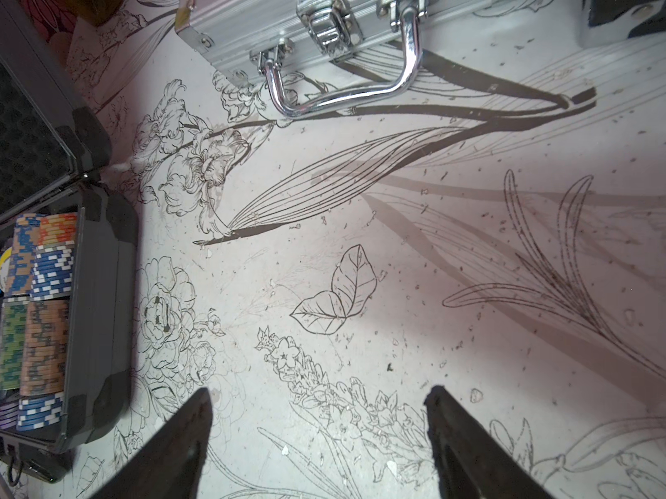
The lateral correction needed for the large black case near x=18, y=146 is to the left.
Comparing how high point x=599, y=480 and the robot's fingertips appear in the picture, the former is lower.
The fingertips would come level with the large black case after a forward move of 221 millimetres.
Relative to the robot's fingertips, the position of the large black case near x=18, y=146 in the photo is higher.
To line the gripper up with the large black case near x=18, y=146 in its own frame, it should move 296 millimetres to the left and 46 millimetres up.
